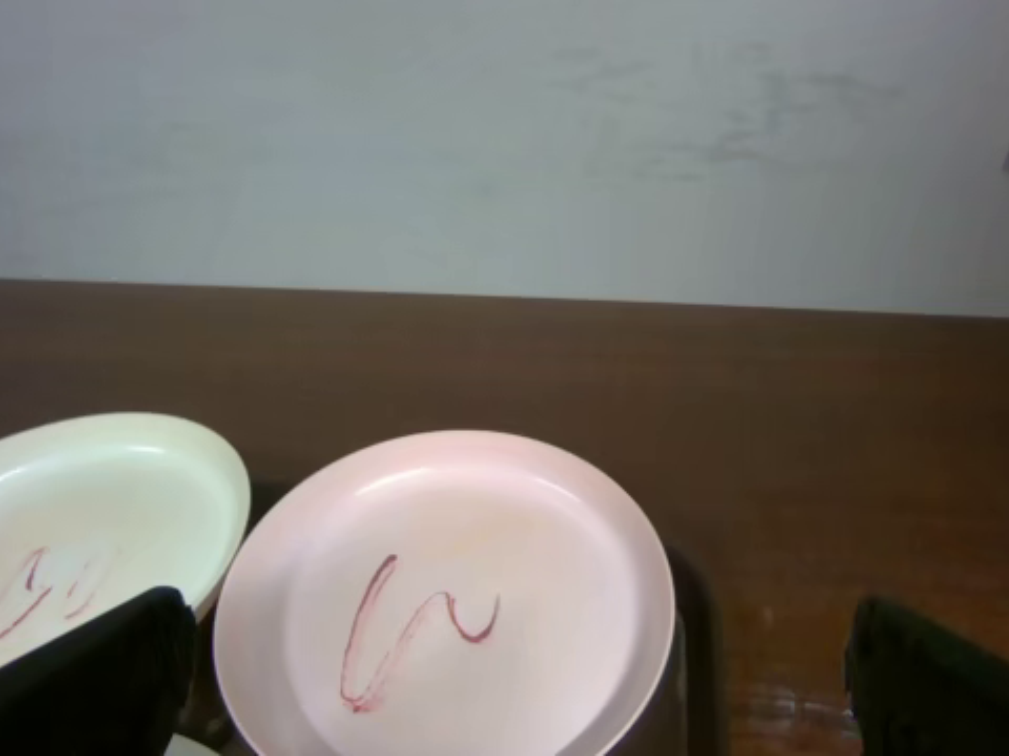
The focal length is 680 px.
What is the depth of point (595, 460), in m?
0.395
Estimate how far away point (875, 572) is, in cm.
31.9
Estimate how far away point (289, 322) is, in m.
0.564
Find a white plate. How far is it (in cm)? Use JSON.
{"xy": [448, 599], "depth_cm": 29.2}
